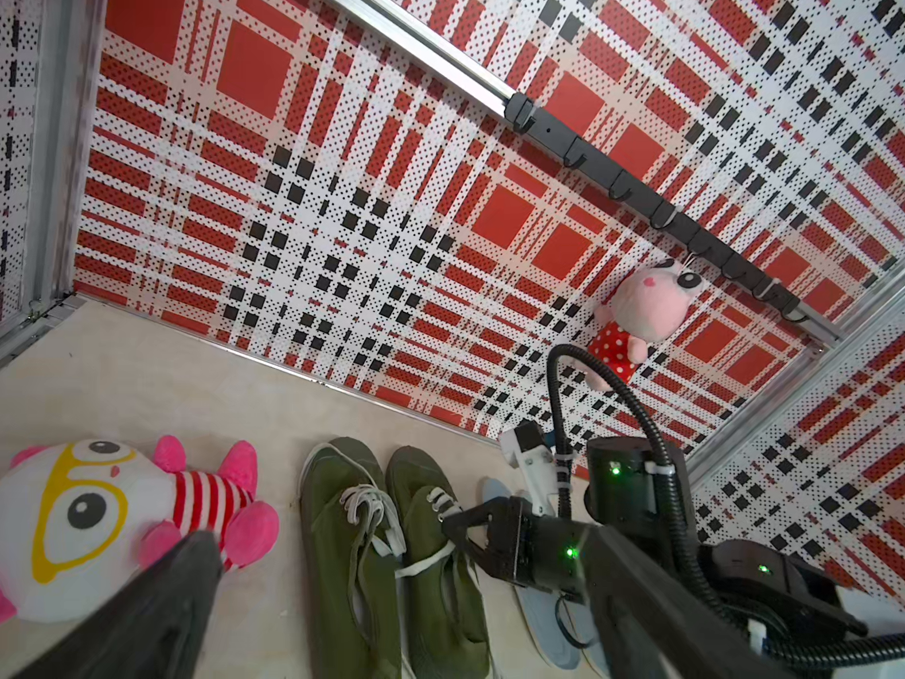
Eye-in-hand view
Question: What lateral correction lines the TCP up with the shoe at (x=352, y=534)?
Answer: Left: 1.7 inches.

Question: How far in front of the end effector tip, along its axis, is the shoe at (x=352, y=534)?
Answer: 7.5 inches.

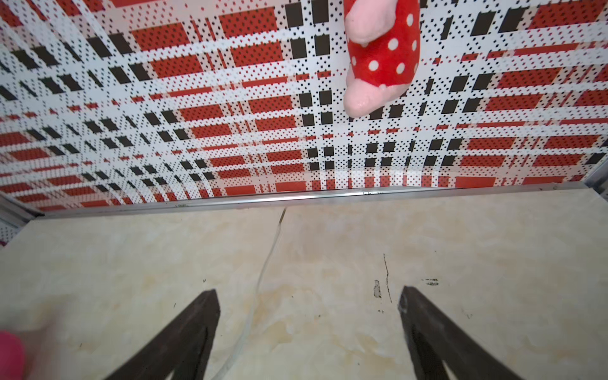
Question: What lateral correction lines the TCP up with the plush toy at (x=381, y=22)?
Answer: Right: 2.1 inches.

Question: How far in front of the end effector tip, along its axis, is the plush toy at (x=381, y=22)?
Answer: 5.1 inches.

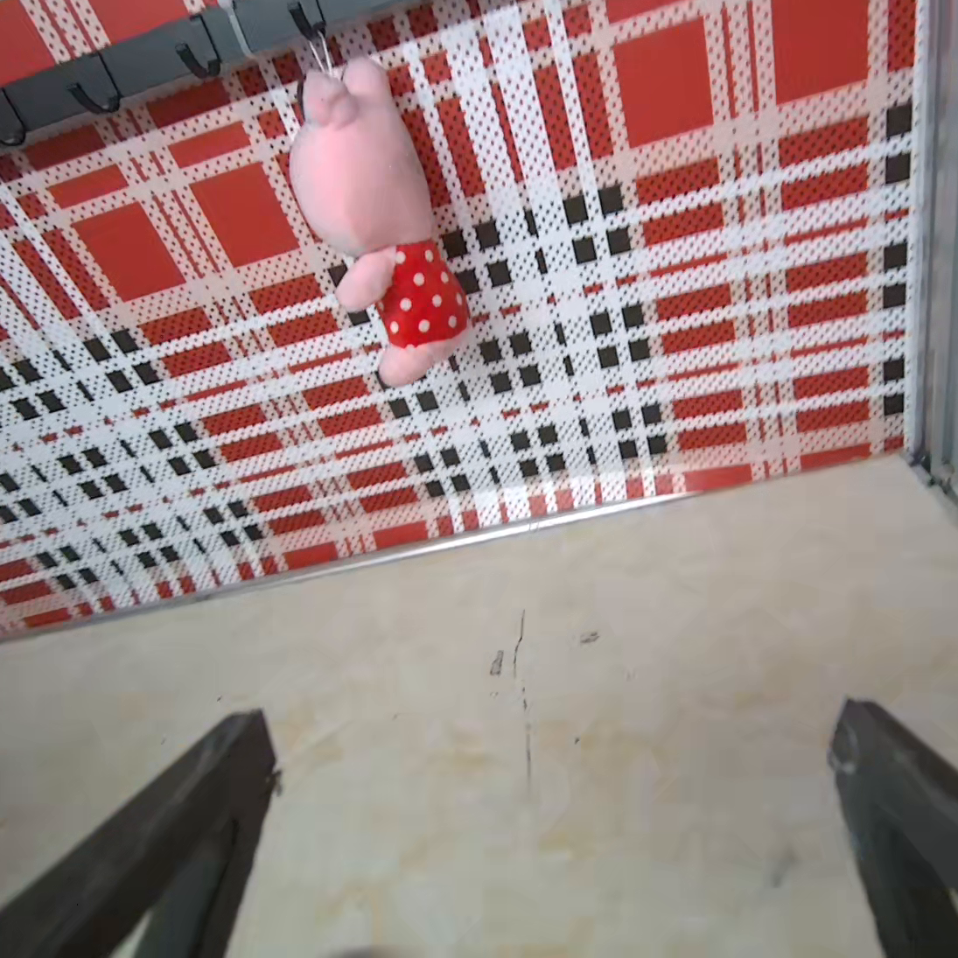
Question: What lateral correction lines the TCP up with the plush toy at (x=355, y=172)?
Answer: Left: 5.0 inches.

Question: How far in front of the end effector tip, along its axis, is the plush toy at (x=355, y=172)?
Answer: 13.9 inches.

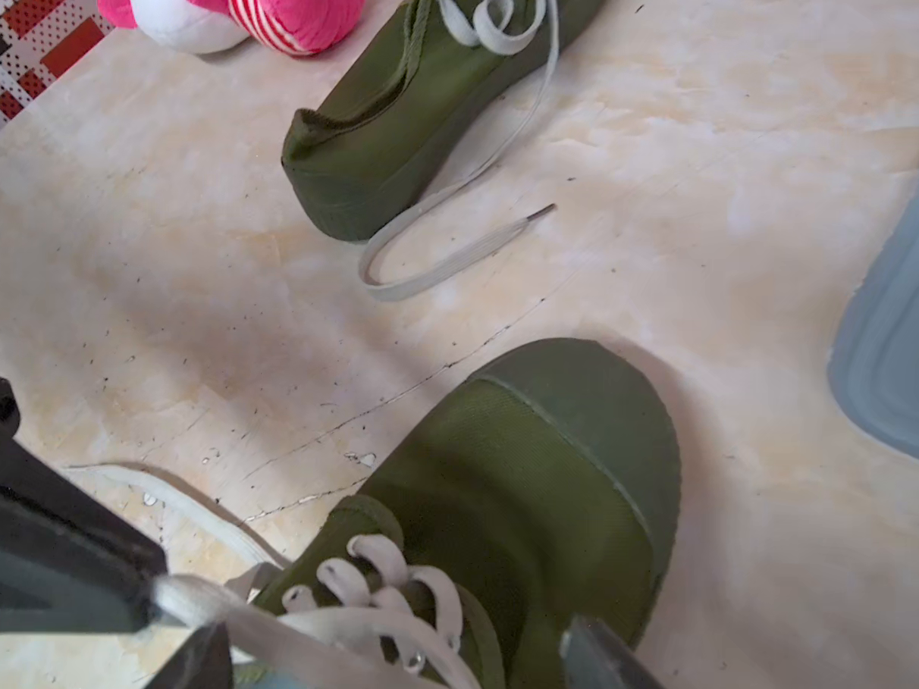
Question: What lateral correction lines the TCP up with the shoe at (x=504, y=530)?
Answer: Right: 1.5 inches.

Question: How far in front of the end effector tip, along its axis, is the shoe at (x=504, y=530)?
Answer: 2.9 inches.

